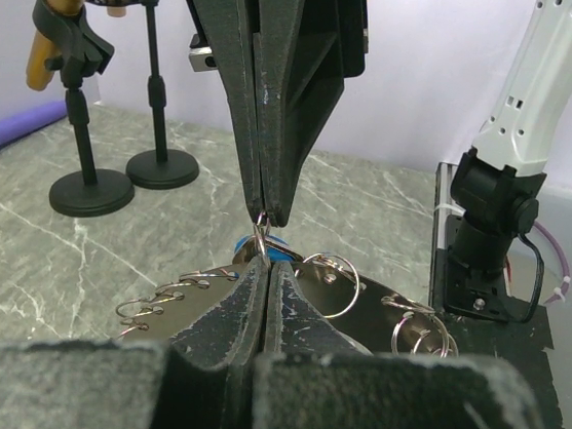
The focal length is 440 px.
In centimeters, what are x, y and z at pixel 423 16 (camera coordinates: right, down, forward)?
(21.4, -30.7, 68.3)

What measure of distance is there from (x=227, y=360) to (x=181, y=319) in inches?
3.92

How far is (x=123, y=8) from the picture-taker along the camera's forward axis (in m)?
0.583

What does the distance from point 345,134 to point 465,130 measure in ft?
0.685

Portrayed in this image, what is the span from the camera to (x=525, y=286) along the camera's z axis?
0.530 metres

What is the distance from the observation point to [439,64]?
71.2cm

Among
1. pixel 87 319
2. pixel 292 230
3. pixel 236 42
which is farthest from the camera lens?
pixel 292 230

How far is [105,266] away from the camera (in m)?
0.508

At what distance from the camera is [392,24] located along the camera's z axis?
27.59 inches

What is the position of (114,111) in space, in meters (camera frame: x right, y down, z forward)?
(-0.342, -0.206, 0.886)

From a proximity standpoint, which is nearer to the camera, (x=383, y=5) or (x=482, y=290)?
(x=482, y=290)

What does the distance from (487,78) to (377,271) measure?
1.290 ft

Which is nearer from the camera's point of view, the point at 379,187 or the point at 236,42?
the point at 236,42

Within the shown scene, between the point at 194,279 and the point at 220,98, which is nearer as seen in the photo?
the point at 194,279

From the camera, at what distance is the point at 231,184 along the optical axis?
68.5 centimetres

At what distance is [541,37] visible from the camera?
0.395 metres

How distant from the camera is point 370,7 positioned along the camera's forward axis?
0.696 metres

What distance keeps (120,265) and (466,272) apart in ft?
1.336

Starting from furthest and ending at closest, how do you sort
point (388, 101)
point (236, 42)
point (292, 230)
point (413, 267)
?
point (388, 101)
point (292, 230)
point (413, 267)
point (236, 42)

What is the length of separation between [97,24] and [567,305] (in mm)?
914

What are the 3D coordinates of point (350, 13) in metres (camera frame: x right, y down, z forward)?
(0.025, -0.077, 0.170)

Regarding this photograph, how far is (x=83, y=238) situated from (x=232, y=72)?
472mm

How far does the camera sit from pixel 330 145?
83.9cm
